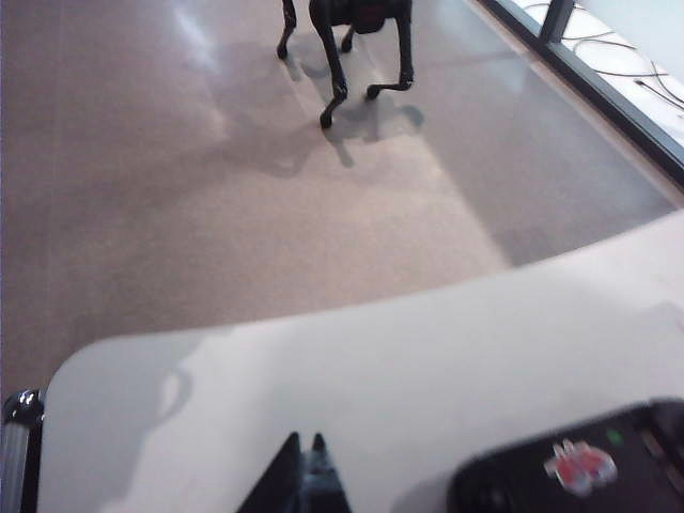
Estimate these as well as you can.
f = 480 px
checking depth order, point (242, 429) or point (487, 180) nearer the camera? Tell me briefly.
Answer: Point (242, 429) and point (487, 180) differ in depth, and the closer of them is point (242, 429).
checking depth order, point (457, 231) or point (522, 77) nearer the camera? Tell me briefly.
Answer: Point (457, 231) and point (522, 77) differ in depth, and the closer of them is point (457, 231).
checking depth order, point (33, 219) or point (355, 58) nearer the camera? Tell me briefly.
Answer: Point (33, 219) and point (355, 58) differ in depth, and the closer of them is point (33, 219).
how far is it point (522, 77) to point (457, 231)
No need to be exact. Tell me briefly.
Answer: Measured point to point, point (522, 77) and point (457, 231) are 0.9m apart.
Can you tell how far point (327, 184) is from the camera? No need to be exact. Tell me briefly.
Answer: The estimated depth of point (327, 184) from the camera is 1.6m.
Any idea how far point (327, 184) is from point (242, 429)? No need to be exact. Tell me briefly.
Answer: The distance separating point (327, 184) and point (242, 429) is roughly 1.2m.
